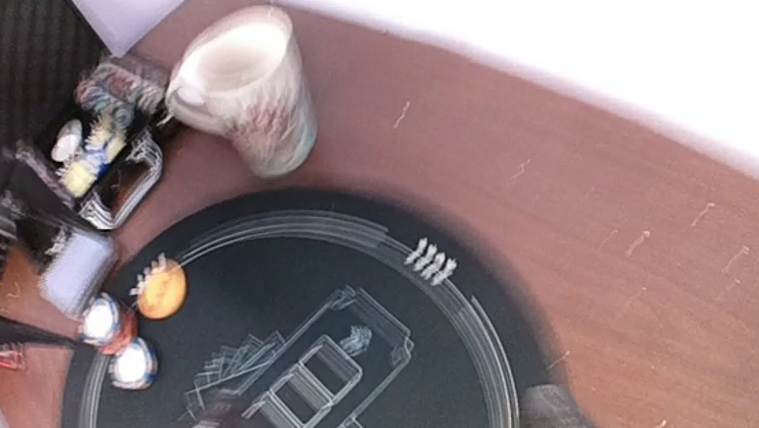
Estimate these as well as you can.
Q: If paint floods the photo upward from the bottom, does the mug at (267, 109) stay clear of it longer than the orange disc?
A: yes
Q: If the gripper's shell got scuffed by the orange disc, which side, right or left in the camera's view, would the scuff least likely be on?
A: right
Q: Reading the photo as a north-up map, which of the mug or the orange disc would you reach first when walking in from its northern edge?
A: the mug
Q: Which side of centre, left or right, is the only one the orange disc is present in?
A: left
